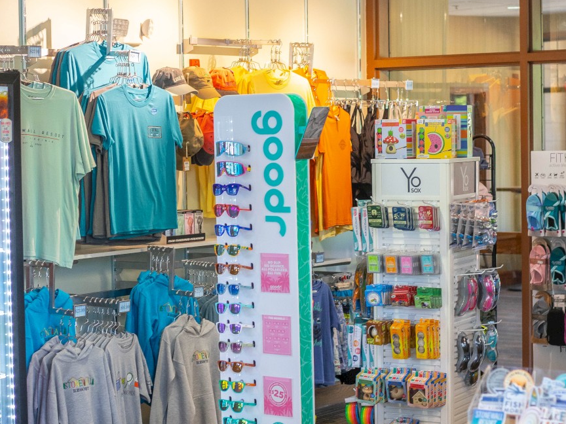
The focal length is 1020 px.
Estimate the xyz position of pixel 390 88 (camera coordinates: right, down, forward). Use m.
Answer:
(0.88, -1.02, 8.40)

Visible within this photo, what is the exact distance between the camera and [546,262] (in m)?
6.31

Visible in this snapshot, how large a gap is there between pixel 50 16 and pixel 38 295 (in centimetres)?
169

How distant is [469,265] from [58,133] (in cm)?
237

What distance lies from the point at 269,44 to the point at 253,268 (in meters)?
2.84

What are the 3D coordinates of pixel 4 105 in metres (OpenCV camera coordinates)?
(-1.34, -0.51, 4.91)

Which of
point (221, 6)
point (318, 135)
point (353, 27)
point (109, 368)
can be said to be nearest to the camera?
point (318, 135)

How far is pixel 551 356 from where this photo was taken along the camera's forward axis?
21.5 ft

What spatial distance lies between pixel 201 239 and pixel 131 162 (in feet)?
2.63

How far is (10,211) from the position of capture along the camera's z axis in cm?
497

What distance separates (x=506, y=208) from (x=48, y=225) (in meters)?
4.07

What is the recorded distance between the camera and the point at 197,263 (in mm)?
6437

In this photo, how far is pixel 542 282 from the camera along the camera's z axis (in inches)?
250

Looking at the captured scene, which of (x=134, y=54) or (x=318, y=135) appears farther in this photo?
(x=134, y=54)

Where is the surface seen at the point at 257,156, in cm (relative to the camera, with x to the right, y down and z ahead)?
(-11, -25, 462)

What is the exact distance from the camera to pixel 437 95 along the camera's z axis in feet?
27.3

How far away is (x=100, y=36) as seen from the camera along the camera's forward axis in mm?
5923

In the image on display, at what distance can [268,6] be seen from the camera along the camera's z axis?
752 centimetres

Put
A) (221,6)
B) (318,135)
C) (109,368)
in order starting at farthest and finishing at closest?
(221,6) > (109,368) > (318,135)

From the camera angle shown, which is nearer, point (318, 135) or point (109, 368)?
point (318, 135)

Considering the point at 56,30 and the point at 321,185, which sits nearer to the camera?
the point at 56,30

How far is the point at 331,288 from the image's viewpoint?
7.31m

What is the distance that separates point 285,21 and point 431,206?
9.00 ft
